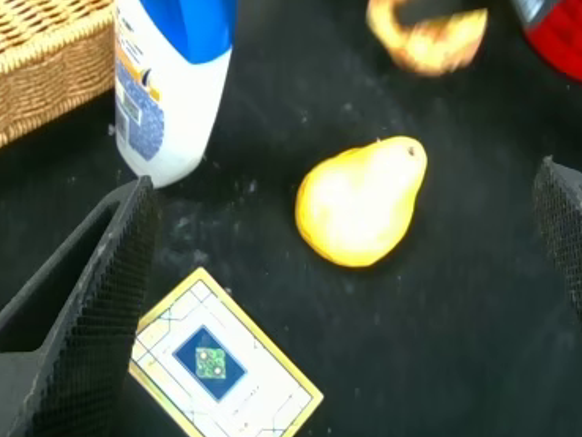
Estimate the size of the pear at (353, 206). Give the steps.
Real size ≈ 7.1 cm
Edge pixels: (337, 262), (373, 144)
Apparent size = √((373 − 337)² + (262 − 144)²) = 123 px
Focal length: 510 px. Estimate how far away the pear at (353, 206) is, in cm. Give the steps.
Distance from the camera = focal length × real size ÷ apparent size = 510 × 7.1 ÷ 123 = 29.4 cm
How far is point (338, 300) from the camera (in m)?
0.311
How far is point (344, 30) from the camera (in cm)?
39.5
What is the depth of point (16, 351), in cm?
7.4
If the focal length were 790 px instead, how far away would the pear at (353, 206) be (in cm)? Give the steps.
Distance from the camera = focal length × real size ÷ apparent size = 790 × 7.1 ÷ 123 = 45.6 cm
